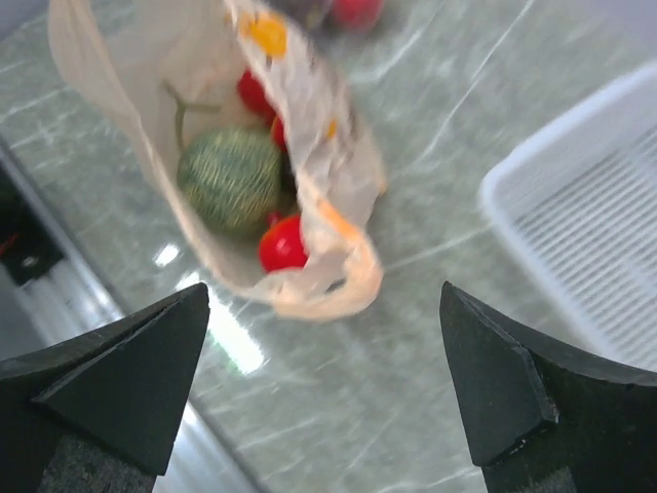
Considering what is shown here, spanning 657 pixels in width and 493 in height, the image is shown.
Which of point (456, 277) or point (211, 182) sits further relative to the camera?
point (456, 277)

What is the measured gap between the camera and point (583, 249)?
452 millimetres

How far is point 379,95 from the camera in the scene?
53.1cm

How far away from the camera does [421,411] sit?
43.1 cm

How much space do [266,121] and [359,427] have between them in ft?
1.24

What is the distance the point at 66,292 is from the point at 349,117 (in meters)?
0.41

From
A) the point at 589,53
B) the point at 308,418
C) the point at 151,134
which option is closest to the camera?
the point at 151,134

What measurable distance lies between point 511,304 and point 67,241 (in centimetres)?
55.5

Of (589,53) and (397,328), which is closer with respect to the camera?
(397,328)

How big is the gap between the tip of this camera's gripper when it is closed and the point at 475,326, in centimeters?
5.9

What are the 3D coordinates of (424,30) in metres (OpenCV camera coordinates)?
(0.121, -0.294, 0.549)

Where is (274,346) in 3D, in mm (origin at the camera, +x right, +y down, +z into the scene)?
(-71, 117, 462)

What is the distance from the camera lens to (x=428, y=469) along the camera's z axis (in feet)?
1.37

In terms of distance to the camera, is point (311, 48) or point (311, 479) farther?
point (311, 479)

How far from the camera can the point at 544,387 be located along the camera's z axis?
0.07m

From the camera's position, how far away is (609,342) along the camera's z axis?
1.402 feet

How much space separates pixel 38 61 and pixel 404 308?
2.120 ft

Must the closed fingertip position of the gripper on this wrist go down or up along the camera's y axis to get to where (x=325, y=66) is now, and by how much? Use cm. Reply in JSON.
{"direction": "up", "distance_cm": 17.2}

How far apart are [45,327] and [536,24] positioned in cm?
74.5

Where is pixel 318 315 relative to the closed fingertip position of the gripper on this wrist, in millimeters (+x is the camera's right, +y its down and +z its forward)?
(-6, 30, 122)

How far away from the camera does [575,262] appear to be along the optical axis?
44.9cm

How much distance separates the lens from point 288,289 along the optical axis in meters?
0.29

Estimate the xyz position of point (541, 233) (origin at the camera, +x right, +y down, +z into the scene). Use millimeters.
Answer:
(236, -12, 460)

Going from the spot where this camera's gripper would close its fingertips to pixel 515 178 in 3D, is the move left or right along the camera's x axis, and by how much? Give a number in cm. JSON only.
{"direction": "right", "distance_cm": 18.1}

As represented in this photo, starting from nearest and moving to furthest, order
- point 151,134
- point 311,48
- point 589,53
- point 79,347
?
point 79,347 < point 311,48 < point 151,134 < point 589,53

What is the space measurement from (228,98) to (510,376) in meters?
0.48

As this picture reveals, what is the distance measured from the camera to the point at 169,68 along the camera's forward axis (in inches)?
15.58
